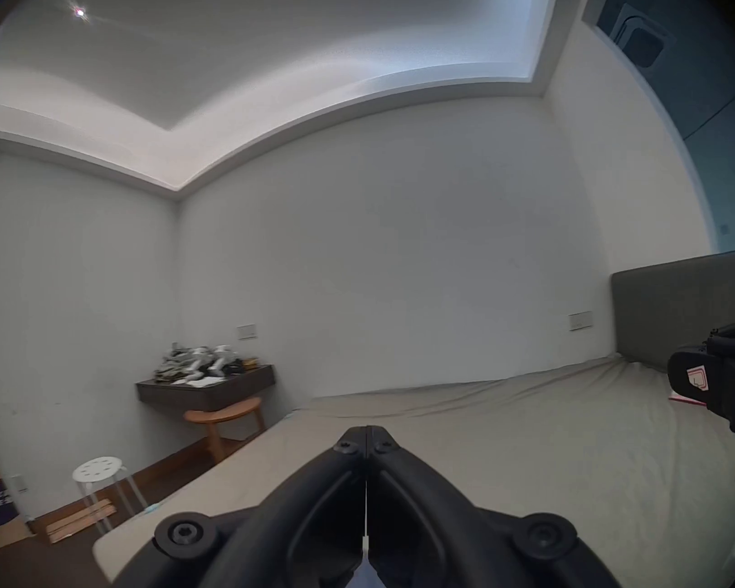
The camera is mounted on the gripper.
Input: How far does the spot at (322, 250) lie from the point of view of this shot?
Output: 159.0 cm.
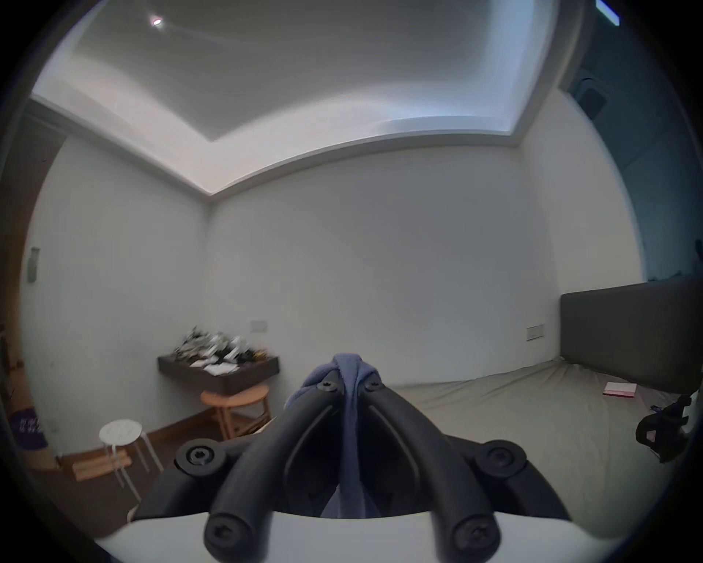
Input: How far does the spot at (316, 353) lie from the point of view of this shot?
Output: 148.9 cm.
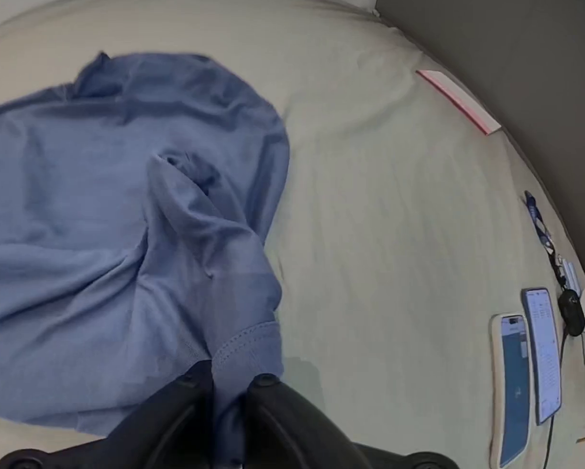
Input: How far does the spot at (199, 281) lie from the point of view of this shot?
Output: 15.0 cm.
